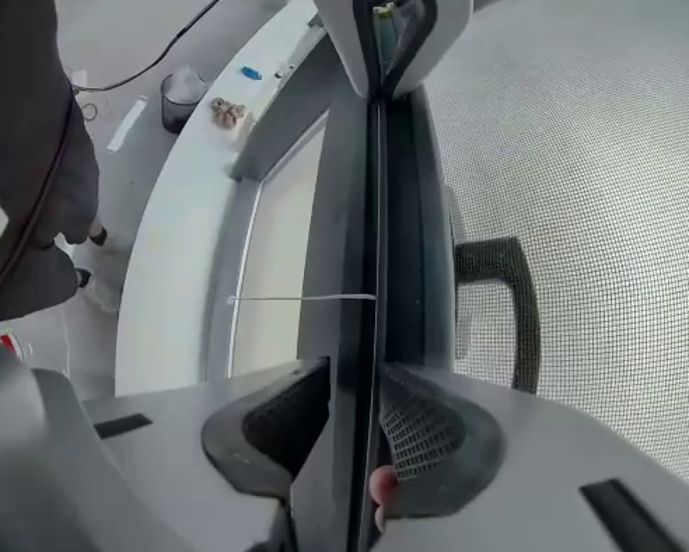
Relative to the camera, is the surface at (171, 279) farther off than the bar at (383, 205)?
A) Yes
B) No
A
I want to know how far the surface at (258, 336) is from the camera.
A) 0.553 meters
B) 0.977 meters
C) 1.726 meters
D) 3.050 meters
A
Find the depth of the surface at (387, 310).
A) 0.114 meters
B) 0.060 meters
A
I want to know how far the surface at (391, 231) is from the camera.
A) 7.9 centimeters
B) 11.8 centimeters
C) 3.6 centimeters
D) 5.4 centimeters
B
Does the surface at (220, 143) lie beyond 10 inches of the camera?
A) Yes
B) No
A
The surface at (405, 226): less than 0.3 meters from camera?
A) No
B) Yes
B
